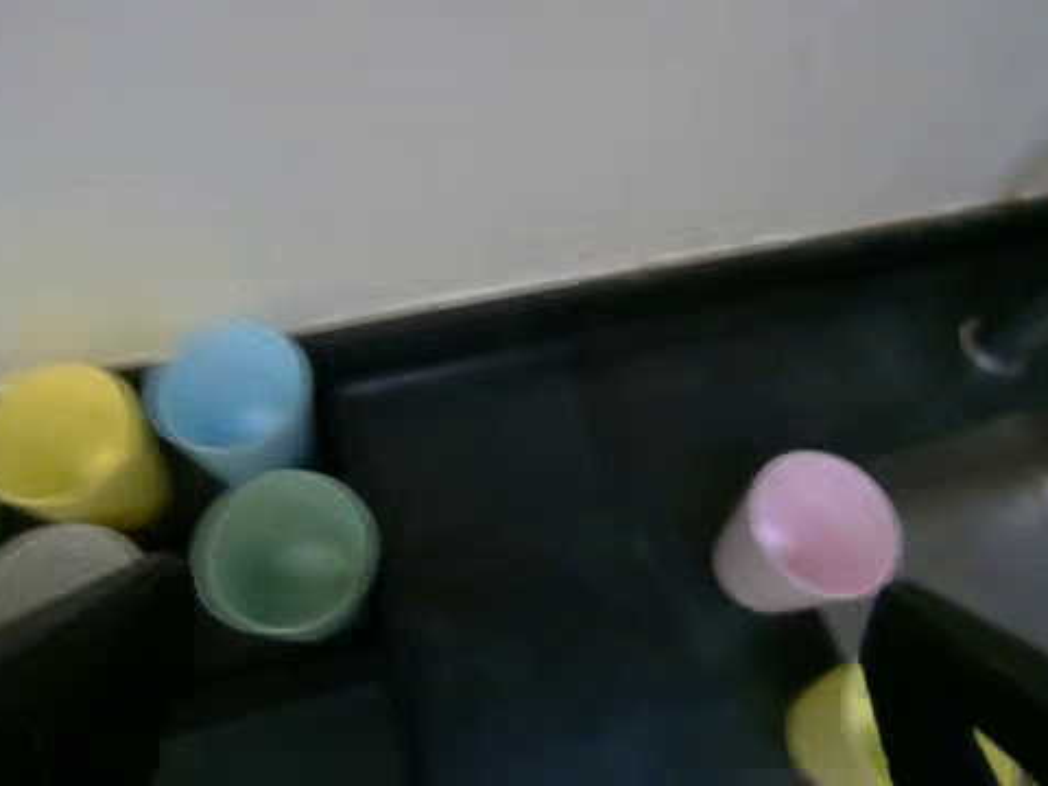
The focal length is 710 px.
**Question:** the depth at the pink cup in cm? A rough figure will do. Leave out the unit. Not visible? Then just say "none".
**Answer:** 39

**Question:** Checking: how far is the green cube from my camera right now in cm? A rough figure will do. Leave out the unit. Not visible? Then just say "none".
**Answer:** none

